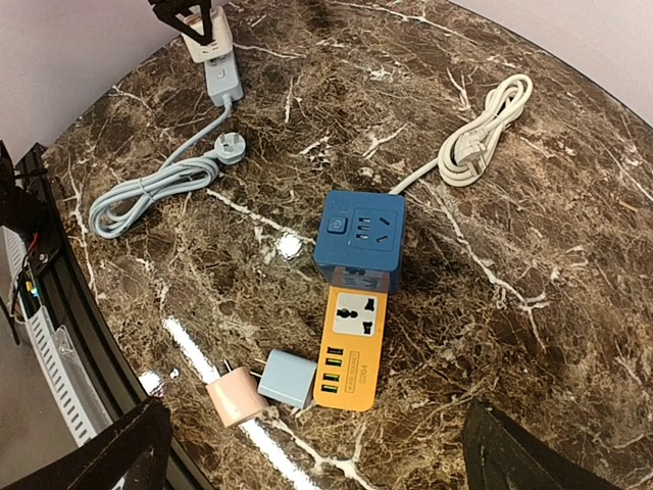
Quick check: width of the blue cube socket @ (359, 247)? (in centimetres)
5.8

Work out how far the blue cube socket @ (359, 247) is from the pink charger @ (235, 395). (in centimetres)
16.4

